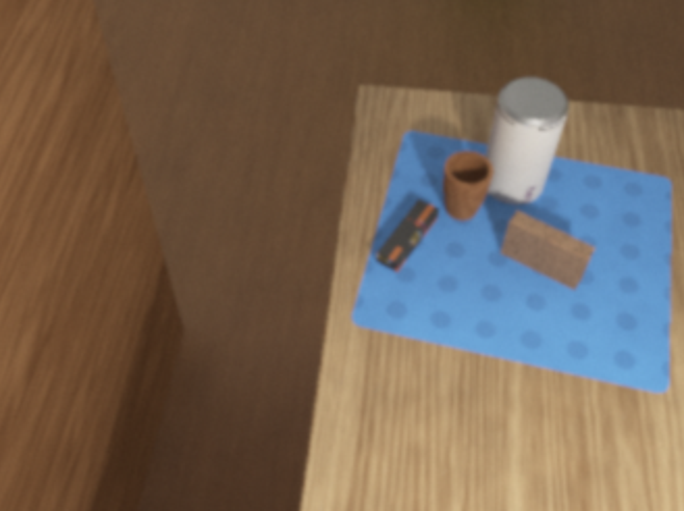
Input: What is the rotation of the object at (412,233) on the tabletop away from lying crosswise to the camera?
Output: 57°
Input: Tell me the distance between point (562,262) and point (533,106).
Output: 15.0 cm
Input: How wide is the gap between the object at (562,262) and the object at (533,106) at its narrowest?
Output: 4.7 cm
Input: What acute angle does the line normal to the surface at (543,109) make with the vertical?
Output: 2°
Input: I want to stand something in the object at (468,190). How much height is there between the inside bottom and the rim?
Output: 5.9 cm
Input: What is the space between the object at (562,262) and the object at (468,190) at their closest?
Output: 3.8 cm
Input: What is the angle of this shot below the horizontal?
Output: 54°
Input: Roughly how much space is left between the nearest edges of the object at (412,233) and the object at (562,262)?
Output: 7.4 cm
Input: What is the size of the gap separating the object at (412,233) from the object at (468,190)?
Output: 0.9 cm
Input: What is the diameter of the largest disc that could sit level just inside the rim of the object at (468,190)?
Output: 3.9 cm
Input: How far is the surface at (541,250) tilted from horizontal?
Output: 89°
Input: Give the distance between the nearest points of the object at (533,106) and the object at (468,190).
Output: 0.9 cm
